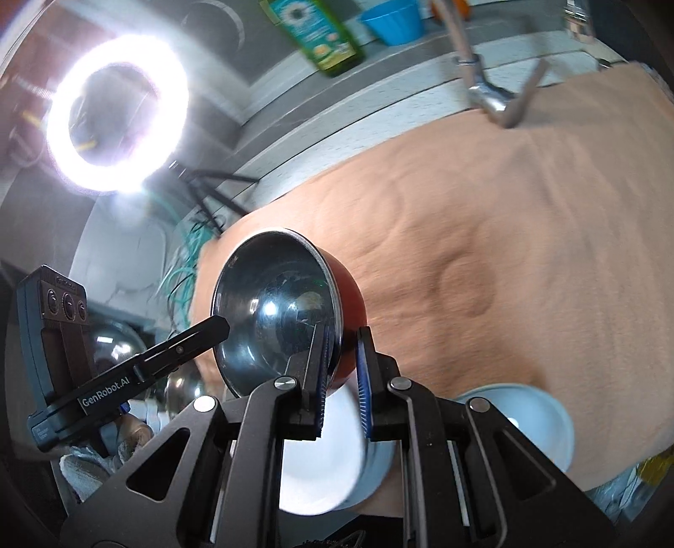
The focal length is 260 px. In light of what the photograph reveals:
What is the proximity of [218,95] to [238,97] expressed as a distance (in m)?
0.05

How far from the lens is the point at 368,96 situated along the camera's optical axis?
0.37m

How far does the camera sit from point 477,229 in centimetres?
21.2

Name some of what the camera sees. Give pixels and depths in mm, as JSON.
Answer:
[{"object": "pale bowl", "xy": [535, 422], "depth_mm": 106}]

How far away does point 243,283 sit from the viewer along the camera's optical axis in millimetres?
174

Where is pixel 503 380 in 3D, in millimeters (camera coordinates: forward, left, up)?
(160, -130, -89)

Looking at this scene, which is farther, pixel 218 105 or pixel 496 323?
pixel 218 105

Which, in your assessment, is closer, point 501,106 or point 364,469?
point 364,469

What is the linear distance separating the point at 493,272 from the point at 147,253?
76.5 centimetres

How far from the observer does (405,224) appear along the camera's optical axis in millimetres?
257

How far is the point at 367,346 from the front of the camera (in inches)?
3.97

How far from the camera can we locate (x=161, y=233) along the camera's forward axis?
62.7 cm

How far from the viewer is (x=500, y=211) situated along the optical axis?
0.20 m

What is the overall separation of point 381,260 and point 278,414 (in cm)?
20.9

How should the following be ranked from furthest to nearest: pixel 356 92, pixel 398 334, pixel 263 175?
pixel 263 175 > pixel 356 92 > pixel 398 334

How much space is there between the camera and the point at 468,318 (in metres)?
0.20

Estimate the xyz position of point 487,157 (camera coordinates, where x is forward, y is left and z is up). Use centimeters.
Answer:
(22.3, -15.6, 11.5)

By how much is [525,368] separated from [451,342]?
0.07m
